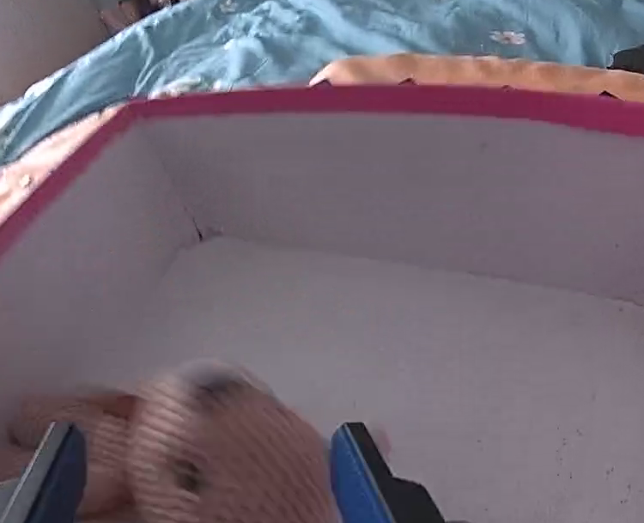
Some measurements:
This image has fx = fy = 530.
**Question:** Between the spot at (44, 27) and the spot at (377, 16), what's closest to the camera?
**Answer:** Between the spot at (44, 27) and the spot at (377, 16), the one closer to the camera is the spot at (377, 16).

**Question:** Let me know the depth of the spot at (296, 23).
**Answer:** The spot at (296, 23) is at a depth of 100.9 cm.

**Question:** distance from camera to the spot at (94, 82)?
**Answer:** The camera sees the spot at (94, 82) at a depth of 105.1 cm.

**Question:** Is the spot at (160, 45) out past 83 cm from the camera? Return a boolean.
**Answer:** True

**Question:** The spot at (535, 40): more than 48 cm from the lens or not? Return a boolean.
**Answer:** True

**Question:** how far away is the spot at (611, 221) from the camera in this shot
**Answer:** From the lens, the spot at (611, 221) is about 20.2 cm away.

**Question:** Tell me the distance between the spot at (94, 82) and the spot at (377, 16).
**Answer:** The real-world distance between the spot at (94, 82) and the spot at (377, 16) is approximately 62.5 cm.

